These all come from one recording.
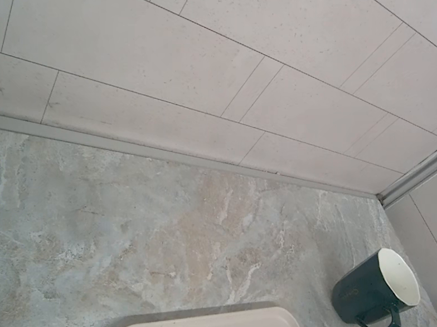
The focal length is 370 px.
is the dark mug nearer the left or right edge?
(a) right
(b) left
(a) right
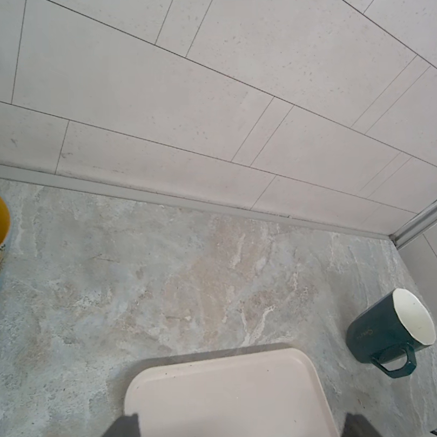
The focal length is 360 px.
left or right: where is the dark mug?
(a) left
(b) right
(b) right
